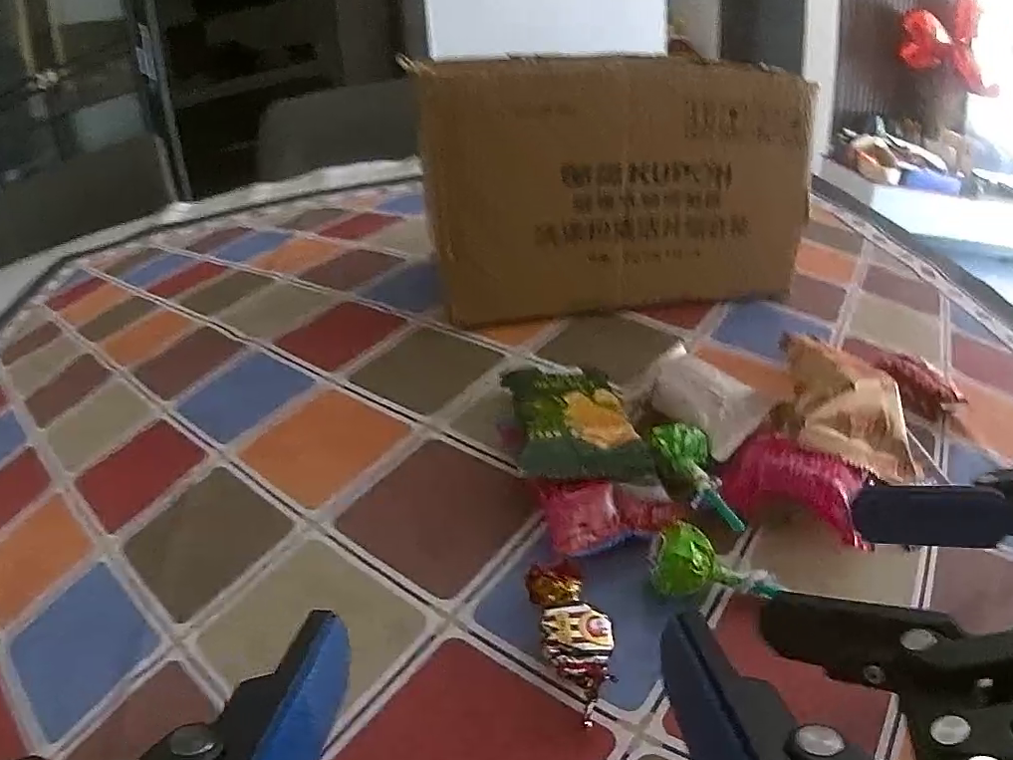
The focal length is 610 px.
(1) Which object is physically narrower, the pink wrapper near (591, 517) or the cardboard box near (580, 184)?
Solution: pink wrapper
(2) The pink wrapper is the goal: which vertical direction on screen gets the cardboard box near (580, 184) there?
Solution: down
